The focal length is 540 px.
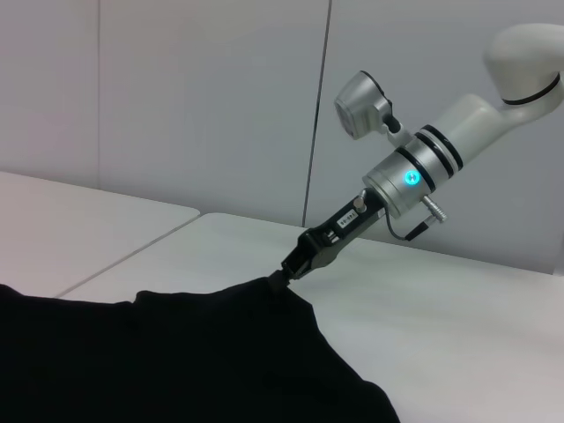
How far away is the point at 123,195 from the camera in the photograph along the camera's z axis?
935 millimetres

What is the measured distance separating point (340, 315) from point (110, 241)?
328 millimetres

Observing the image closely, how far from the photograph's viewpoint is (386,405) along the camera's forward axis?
1.374ft

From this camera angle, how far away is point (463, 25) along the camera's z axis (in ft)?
2.408

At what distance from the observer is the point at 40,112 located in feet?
3.084

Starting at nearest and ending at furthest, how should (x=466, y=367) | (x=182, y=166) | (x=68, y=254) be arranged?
(x=466, y=367) < (x=68, y=254) < (x=182, y=166)

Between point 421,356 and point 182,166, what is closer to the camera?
point 421,356

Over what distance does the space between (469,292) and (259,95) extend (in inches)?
16.49

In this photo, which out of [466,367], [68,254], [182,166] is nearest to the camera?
[466,367]

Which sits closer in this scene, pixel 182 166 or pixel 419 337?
pixel 419 337

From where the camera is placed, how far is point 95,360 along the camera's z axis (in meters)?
0.441

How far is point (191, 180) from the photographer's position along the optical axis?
905 millimetres

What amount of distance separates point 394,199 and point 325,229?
0.075m

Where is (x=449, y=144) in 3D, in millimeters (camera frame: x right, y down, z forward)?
(166, -66, 518)

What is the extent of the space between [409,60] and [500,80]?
0.270 meters

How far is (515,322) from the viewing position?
1.988 ft

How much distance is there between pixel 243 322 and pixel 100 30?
23.12 inches

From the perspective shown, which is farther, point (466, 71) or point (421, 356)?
point (466, 71)

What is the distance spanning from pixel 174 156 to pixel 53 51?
264mm

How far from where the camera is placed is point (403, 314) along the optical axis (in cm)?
59.5

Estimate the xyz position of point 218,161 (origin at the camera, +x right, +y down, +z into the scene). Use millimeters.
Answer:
(-94, -86, 882)

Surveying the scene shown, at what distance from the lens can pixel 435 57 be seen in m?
0.754

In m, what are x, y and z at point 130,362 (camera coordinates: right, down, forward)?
(-0.119, 0.122, 0.442)
